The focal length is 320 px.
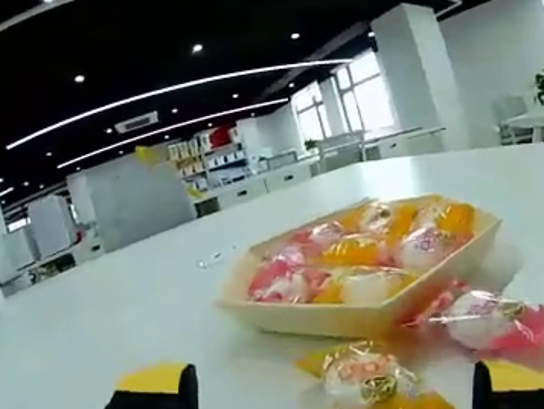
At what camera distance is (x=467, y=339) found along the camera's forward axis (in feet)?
0.363

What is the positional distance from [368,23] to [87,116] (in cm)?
487.5

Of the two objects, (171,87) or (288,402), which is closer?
(288,402)

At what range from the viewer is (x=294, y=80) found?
5474 millimetres

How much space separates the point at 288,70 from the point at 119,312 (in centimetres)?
561.7

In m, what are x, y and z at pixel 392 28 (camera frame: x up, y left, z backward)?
(2.473, -1.556, -3.768)

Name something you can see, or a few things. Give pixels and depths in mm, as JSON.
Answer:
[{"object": "tan boat-shaped bowl", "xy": [340, 318], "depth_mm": 149}, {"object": "orange-wrapped marshmallow", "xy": [371, 391], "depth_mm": 96}]

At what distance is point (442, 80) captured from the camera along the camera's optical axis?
11.796 feet

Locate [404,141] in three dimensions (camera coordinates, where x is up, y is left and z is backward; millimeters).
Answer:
(699, -1416, -3237)

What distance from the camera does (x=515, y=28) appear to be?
122.05 inches

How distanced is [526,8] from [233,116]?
5.352 m

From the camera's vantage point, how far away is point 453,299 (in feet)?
0.420

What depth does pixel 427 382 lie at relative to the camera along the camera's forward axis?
0.373 ft

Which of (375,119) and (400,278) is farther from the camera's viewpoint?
(375,119)

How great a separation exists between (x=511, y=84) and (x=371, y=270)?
502.1 cm

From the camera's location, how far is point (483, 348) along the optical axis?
0.103 m

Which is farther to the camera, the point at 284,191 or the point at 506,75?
the point at 506,75

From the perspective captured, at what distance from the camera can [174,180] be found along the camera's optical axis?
143.5cm
